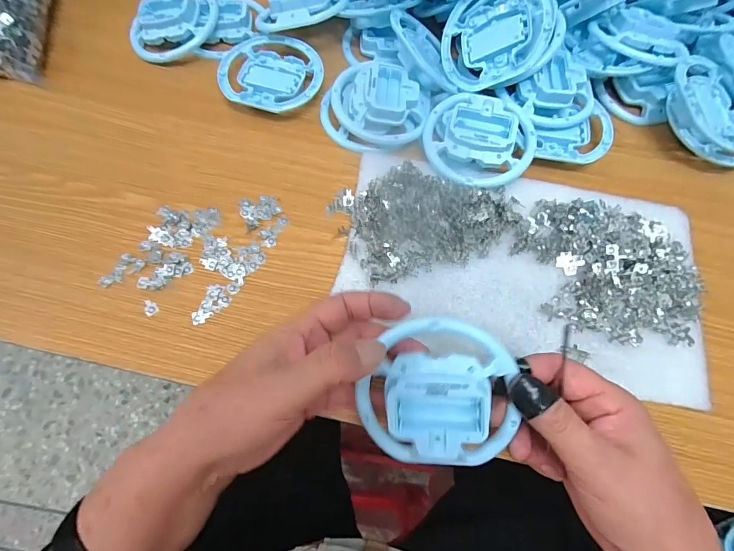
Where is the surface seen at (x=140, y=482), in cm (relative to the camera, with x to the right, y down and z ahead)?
(-11.9, 10.9, 20.1)

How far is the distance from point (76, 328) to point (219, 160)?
197 mm

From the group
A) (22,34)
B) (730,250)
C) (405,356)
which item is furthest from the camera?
(22,34)

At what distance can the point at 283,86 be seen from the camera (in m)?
0.399

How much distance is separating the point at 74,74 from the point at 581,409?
580 millimetres

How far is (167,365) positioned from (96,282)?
0.345 feet

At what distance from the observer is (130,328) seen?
31.4 centimetres

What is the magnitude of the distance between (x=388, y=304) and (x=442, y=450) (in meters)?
0.096

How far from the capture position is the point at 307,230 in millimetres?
350

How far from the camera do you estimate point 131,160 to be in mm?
385

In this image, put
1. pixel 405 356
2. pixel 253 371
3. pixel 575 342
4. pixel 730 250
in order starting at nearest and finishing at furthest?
pixel 253 371 < pixel 405 356 < pixel 575 342 < pixel 730 250

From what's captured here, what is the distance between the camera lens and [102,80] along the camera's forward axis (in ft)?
1.391

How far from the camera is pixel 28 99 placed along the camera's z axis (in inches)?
15.67

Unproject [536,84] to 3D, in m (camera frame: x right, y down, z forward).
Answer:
(0.168, -0.189, 0.378)

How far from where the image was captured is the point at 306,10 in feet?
1.299

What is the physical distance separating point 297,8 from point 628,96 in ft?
1.213

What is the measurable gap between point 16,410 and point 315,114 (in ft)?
4.158

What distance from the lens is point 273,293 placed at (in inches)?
12.89

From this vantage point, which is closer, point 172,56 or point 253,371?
point 253,371

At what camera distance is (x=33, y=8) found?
420mm

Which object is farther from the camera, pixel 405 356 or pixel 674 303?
pixel 674 303

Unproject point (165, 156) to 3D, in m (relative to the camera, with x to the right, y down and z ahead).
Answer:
(-0.206, -0.122, 0.390)
